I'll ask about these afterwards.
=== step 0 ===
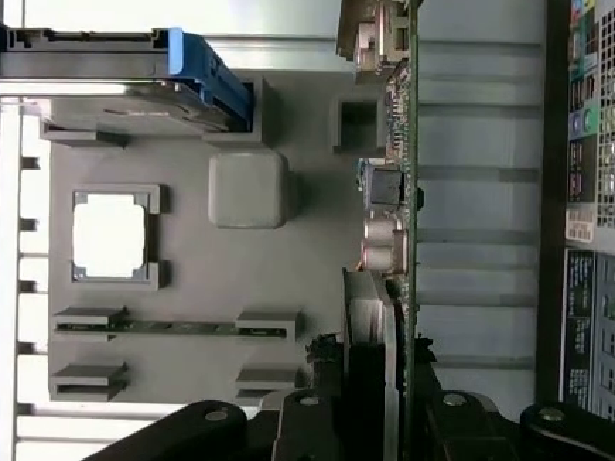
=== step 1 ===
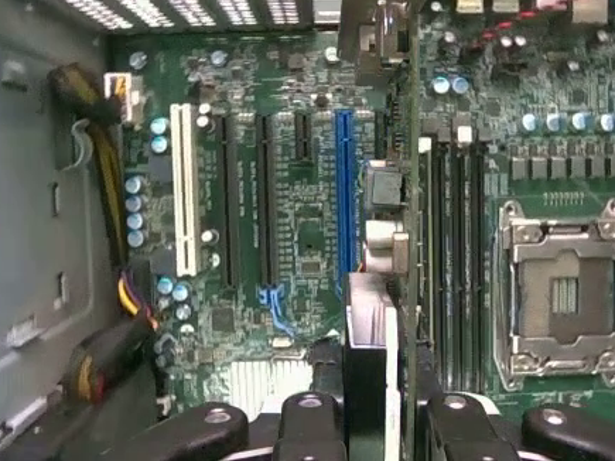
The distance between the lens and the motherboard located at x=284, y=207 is 0.292 m.
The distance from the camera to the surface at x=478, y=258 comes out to 0.289 m.
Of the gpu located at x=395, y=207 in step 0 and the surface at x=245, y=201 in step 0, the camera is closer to the gpu located at x=395, y=207 in step 0.
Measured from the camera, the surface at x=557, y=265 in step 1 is 0.287 m away.
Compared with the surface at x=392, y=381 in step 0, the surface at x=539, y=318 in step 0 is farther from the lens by 0.207 m.
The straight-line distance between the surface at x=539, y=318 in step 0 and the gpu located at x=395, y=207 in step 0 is 0.229 m.
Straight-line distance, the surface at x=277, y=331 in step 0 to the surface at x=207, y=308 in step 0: 0.052 m.
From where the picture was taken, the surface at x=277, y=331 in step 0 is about 0.332 m away.
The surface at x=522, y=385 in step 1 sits 0.297 m from the camera.
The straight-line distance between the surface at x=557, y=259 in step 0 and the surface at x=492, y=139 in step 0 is 0.083 m.
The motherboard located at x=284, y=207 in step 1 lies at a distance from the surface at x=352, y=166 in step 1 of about 0.041 m.
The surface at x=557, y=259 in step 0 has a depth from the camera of 0.327 m.
